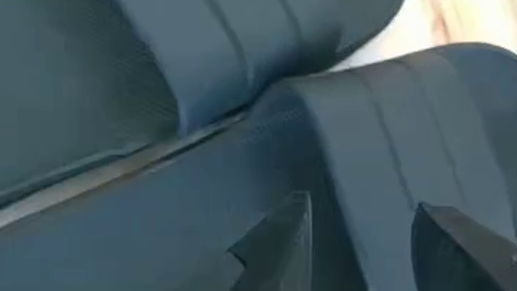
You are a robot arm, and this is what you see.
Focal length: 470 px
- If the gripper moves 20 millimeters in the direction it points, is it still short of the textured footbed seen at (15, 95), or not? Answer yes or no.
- yes
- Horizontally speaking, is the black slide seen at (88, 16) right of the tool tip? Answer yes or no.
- no
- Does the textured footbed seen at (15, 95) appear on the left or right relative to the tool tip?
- Easy: left.
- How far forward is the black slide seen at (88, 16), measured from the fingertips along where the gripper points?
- About 5.7 centimeters along the axis.
